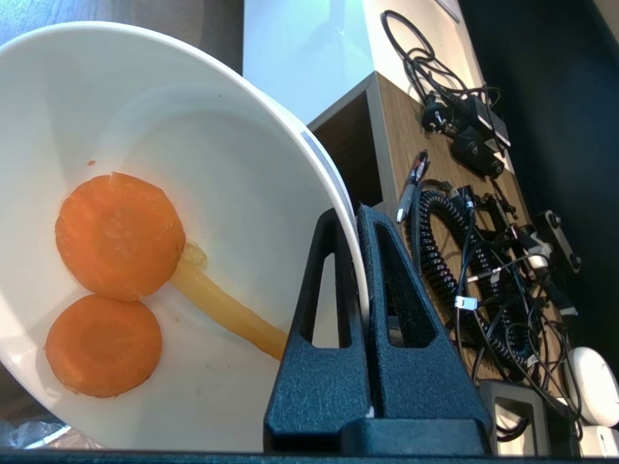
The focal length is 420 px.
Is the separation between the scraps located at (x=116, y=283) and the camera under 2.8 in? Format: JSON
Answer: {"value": false}
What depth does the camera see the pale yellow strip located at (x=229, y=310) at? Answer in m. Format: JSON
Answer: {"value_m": 0.165}
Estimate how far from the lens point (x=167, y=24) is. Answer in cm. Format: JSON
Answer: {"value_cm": 99.6}
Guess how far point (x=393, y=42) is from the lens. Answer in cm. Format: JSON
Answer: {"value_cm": 56.5}
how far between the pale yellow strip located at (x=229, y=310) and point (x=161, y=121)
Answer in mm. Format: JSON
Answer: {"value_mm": 75}
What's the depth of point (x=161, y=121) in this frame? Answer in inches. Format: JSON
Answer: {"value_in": 5.5}
